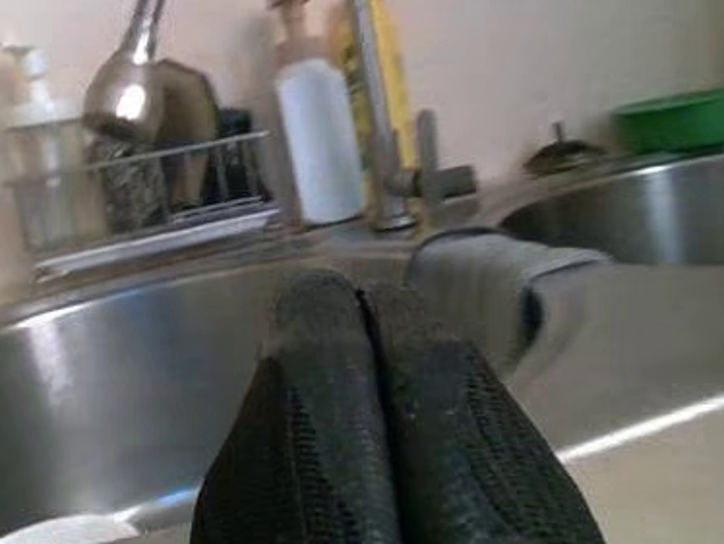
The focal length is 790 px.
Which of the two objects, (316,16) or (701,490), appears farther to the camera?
(316,16)

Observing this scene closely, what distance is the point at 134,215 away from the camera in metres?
0.589

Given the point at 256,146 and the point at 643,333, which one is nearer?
the point at 643,333

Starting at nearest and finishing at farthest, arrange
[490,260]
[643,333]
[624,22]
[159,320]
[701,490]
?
[701,490]
[643,333]
[490,260]
[159,320]
[624,22]

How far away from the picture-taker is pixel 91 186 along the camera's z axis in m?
0.580

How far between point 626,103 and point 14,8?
0.591m

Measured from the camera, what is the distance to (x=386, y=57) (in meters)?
0.657

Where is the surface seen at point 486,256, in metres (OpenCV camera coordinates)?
(0.071, -0.009, 0.459)

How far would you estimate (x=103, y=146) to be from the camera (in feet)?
1.849

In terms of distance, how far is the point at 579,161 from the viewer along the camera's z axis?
28.35 inches

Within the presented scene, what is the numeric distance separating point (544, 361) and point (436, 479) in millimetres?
223

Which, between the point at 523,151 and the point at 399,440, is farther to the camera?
the point at 523,151

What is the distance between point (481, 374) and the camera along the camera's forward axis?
0.241 ft

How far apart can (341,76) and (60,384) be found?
1.038 ft

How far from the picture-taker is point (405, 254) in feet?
1.745

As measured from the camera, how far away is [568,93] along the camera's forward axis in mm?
790

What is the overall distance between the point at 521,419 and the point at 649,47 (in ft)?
2.744

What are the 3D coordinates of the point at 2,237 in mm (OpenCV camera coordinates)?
(-290, -28, 611)

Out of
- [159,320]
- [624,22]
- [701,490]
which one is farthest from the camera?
[624,22]

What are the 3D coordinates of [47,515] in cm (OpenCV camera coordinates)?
(-20.1, 15.5, 49.4)

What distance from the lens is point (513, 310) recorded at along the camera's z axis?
0.399m

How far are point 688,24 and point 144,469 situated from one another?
2.277 feet

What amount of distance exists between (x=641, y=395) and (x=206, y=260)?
0.416 m
